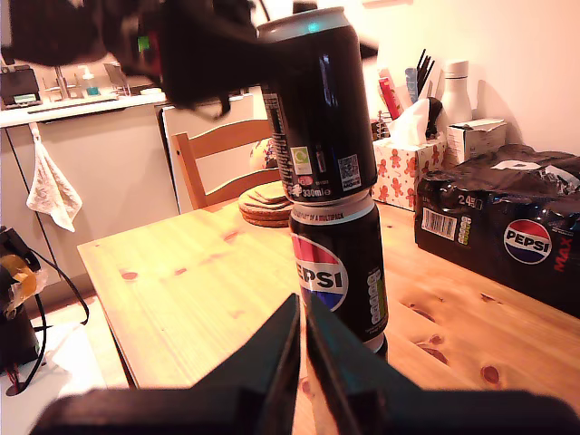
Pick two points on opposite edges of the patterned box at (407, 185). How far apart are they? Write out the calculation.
Real size ≈ 12.4 cm
Edges: (407, 208), (409, 146)
Size in the image = √((409 − 407)² + (208 − 146)²) = 62 px
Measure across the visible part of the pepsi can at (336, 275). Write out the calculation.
Real size ≈ 6.0 cm
Edges: (299, 281), (382, 269)
Size in the image = √((382 − 299)² + (281 − 269)²) = 84 px
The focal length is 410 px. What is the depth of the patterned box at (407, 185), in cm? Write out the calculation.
Depth = focal length × real size ÷ size in the image = 410 × 12.4 ÷ 62 = 82.0 cm
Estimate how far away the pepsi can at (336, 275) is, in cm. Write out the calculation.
Depth = focal length × real size ÷ size in the image = 410 × 6.0 ÷ 84 = 29.3 cm
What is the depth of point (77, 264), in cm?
192.5
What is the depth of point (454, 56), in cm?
80.4
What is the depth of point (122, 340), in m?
0.529
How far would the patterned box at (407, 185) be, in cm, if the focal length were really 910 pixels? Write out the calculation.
Depth = focal length × real size ÷ size in the image = 910 × 12.4 ÷ 62 = 182.0 cm
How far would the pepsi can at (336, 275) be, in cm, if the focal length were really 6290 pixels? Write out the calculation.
Depth = focal length × real size ÷ size in the image = 6290 × 6.0 ÷ 84 = 449.3 cm
